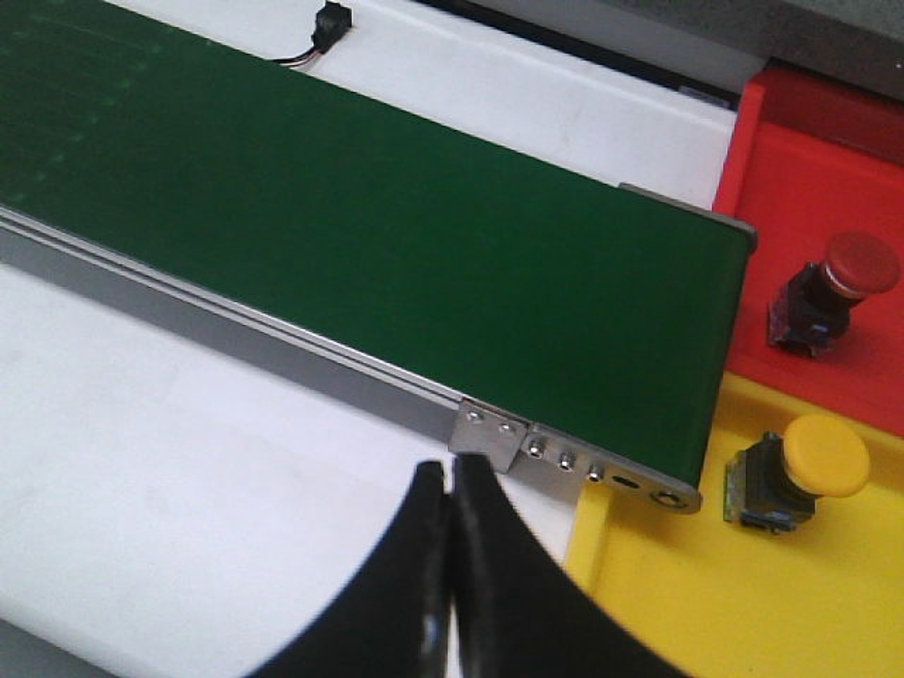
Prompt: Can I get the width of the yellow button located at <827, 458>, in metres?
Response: approx. 0.037 metres

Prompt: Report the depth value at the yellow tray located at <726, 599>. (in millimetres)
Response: approx. 349 millimetres

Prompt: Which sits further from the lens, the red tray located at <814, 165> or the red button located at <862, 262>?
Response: the red tray

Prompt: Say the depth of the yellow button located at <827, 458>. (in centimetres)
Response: approx. 31.0 centimetres

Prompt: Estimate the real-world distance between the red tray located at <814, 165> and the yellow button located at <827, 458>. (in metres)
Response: approx. 0.270 metres

